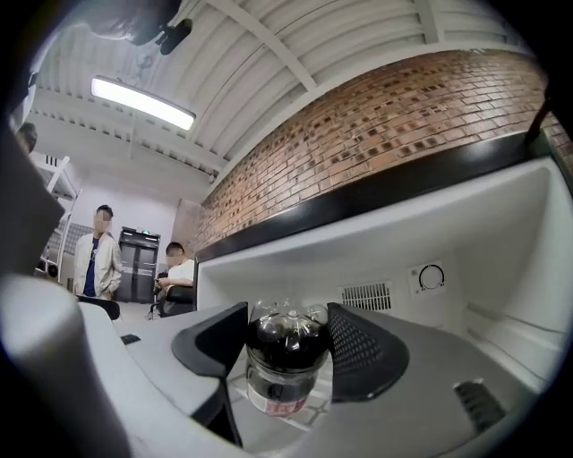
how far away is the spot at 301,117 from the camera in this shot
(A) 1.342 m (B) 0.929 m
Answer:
B
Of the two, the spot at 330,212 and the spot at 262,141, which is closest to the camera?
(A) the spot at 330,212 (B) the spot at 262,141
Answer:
A
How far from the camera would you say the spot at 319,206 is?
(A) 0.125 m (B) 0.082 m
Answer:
B
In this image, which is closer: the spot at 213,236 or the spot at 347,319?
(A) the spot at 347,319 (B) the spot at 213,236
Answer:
A
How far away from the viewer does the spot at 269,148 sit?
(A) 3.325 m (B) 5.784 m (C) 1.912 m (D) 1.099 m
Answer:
D
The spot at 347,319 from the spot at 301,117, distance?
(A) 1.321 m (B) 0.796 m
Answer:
A
